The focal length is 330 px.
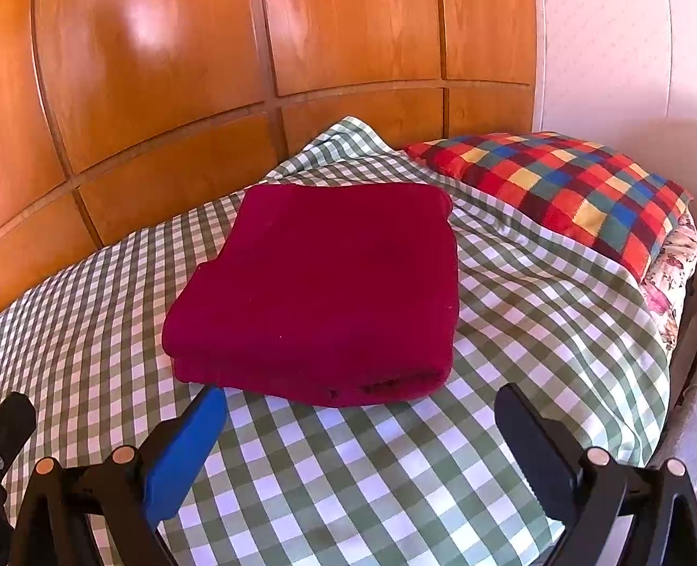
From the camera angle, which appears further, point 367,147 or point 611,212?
point 367,147

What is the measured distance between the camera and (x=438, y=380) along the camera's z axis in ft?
0.596

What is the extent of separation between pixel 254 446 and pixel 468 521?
13.9 cm

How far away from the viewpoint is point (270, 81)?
1.809 ft

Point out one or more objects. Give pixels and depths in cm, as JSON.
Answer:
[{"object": "folded red garment", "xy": [328, 285], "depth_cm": 23.2}, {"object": "multicoloured pillow", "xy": [561, 190], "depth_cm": 33.4}]

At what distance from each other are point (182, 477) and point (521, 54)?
4.396 feet

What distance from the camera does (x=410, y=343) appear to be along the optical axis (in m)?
0.184

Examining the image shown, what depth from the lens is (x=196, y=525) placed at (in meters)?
0.139

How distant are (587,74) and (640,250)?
41.65 inches

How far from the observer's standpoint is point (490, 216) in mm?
393

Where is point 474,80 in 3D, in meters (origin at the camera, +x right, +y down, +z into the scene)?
(0.369, -0.612, 0.803)

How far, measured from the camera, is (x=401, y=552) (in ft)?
0.428

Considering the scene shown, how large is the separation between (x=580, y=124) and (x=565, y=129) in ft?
0.244

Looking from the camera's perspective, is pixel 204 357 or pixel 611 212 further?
pixel 611 212

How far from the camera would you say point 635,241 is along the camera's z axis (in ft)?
0.816

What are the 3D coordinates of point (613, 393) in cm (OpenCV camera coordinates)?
(19.9, 8.1, 17.9)

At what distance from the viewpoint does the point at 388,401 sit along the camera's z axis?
7.68 inches

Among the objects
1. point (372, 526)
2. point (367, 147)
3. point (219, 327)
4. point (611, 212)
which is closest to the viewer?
point (372, 526)
